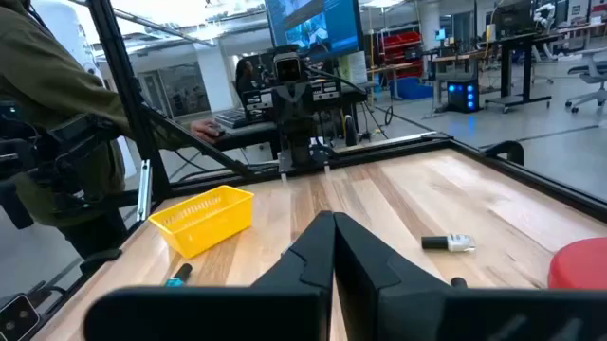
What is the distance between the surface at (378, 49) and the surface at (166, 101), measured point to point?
3.33 m

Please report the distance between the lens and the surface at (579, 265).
0.29 m

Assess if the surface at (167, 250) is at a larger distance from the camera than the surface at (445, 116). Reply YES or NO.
NO

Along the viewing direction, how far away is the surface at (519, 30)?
4.02 m

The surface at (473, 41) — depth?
4.45 m

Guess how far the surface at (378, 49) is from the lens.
4.85 m

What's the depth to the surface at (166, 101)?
4.42 m

